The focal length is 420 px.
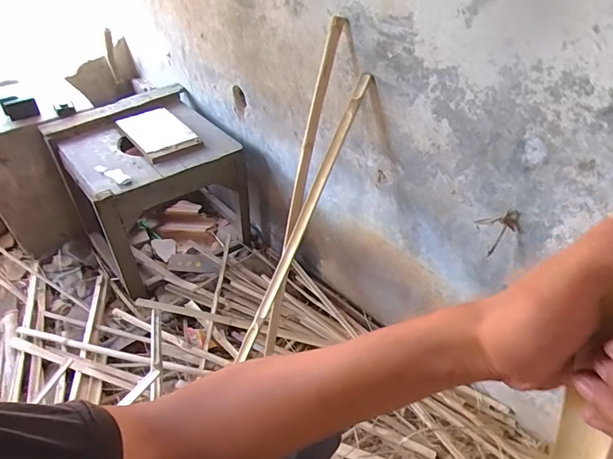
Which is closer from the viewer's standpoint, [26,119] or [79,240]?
[26,119]

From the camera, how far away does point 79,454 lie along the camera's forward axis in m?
0.286

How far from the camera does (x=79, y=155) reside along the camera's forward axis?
111.7 cm

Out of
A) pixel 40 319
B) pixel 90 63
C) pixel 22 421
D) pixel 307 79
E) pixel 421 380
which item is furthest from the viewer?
pixel 90 63

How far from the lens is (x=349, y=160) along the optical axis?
945 mm

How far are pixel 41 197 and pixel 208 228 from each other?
506 mm

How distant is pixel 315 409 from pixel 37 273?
126.9cm

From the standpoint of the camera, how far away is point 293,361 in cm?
30.2

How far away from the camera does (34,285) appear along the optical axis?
4.035 feet

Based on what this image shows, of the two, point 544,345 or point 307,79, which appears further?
point 307,79

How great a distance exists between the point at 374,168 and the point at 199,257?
2.193 ft

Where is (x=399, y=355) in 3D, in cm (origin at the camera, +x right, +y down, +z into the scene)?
(5.7, 7.7, 25.6)

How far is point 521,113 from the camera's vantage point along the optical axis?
61.5 cm

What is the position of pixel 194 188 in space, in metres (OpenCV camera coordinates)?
(-0.305, -0.112, 1.134)

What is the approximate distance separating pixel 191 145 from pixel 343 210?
44.9 centimetres

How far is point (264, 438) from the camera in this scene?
0.297 meters

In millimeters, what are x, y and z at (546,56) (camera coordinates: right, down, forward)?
(318, -230, 555)

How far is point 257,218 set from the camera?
4.661ft

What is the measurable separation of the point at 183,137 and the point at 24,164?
0.441 m

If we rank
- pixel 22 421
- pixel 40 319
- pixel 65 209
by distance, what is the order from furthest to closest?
1. pixel 65 209
2. pixel 40 319
3. pixel 22 421

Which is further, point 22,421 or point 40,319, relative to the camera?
point 40,319

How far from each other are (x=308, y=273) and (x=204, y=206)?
0.506 meters

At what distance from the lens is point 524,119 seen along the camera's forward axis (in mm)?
617
